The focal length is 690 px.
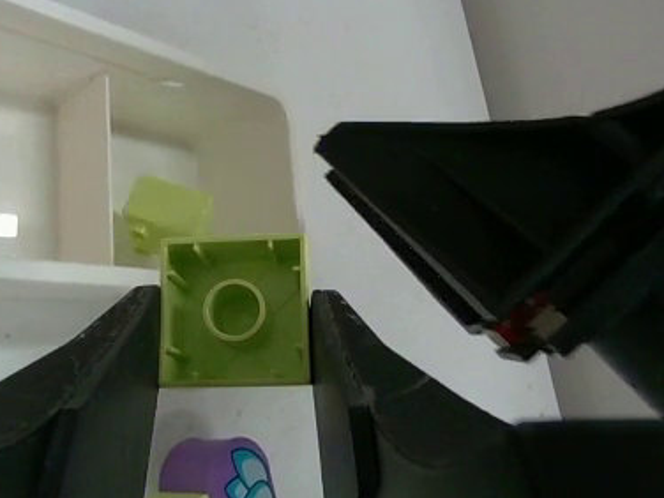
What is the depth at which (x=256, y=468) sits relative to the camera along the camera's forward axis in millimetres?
302

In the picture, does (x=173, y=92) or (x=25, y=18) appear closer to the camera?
(x=25, y=18)

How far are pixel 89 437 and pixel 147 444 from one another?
0.042 metres

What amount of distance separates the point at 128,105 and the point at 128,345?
20.9 centimetres

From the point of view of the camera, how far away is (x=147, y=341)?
12.2 cm

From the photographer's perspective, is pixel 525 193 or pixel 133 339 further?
pixel 525 193

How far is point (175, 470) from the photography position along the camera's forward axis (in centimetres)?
29.4

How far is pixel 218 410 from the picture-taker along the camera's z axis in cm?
33.2

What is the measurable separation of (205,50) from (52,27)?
0.152m

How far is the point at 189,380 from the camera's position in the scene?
0.147 m

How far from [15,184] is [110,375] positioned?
0.200 metres

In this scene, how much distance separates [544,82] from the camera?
692mm

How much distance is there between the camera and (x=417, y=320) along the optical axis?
49.6 cm

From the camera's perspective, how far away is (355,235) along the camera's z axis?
1.498ft

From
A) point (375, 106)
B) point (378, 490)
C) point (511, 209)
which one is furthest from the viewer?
point (375, 106)

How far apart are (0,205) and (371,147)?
0.147 m

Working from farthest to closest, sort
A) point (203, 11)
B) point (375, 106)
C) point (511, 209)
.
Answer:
point (375, 106) → point (203, 11) → point (511, 209)

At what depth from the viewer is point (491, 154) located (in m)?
0.214

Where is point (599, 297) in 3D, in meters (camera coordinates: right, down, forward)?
(0.074, 0.013, 0.199)

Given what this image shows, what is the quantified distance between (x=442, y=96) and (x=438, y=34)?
6.7 centimetres

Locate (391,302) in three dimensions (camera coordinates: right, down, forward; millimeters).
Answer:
(39, 36, 474)

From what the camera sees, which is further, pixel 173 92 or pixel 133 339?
pixel 173 92

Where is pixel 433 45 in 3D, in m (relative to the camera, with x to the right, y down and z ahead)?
(0.089, -0.181, 0.617)
